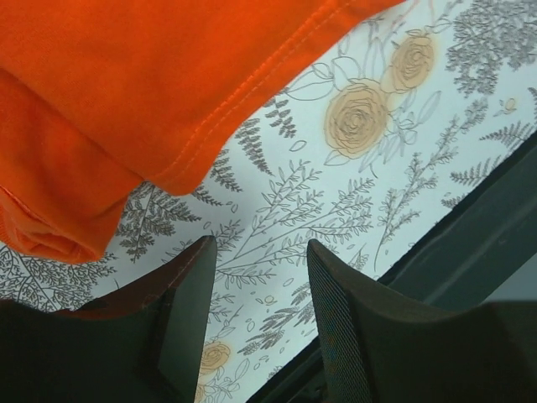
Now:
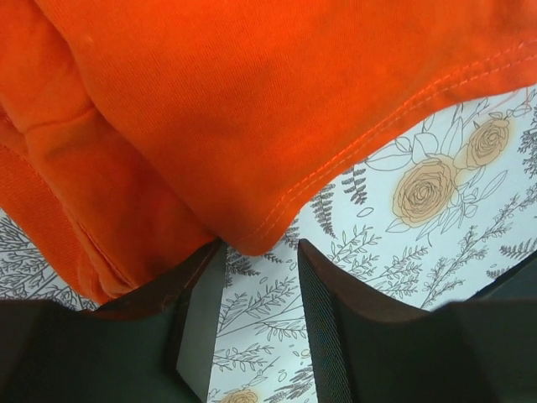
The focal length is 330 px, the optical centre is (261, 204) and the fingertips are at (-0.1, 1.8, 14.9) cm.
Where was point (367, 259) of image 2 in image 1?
[312, 195]
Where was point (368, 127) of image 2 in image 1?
[272, 49]
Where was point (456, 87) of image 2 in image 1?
[357, 1]
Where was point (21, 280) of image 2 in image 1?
out of view
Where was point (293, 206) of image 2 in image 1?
[213, 140]
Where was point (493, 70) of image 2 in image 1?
out of view
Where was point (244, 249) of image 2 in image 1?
[170, 187]
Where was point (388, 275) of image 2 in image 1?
[337, 212]
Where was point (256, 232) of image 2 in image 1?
[174, 165]
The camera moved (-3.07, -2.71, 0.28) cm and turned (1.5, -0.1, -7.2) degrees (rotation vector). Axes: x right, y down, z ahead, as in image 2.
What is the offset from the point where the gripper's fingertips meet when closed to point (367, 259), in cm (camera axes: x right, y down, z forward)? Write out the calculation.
In image 1: (312, 195)
Lens distortion: small
With the camera's turn undone = (312, 195) rotated by (-1.5, 0.1, 7.2) degrees = (313, 210)
Shift in x = 313 - 367 = -54 px
Pixels from centre = 313 - 261 = 52 px
Depth = (focal length * move right - pixels from centre * move ahead) / shift = (330 * (-3.07) - 52 * 0.28) / (-54) = (-1013.1 - 14.56) / (-54) = -1027.66 / (-54) = 19.0 cm
Right of the camera = (x - centre x) * depth / focal length = (367 - 261) * 19.0 / 330 = 6.1 cm
Down from the camera = (y - centre y) * depth / focal length = (259 - 204) * 19.0 / 330 = 3.2 cm
From the fingertips = (right, down, depth) - fingertips = (6.1, 3.2, 19.0) - (-0.1, 1.8, 14.9) = (6.2, 1.4, 4.1) cm
Would the fingertips close on that exact spot? no
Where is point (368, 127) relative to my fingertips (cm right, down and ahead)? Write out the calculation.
In image 1: (272, 49)
Lens distortion: small
With the camera's turn undone = (272, 49) rotated by (-1.5, 0.1, 7.2) degrees = (291, 62)
Shift in x = 291 - 368 = -77 px
Pixels from centre = 291 - 261 = 30 px
Depth = (focal length * move right - pixels from centre * move ahead) / shift = (330 * (-3.07) - 30 * 0.28) / (-77) = (-1013.1 - 8.4) / (-77) = -1021.5 / (-77) = 13.3 cm
Right of the camera = (x - centre x) * depth / focal length = (368 - 261) * 13.3 / 330 = 4.3 cm
Down from the camera = (y - centre y) * depth / focal length = (127 - 204) * 13.3 / 330 = -3.1 cm
From the fingertips = (right, down, depth) - fingertips = (4.3, -3.1, 13.3) - (-0.1, 1.8, 14.9) = (4.4, -4.9, -1.6) cm
Would the fingertips close on that exact spot? no
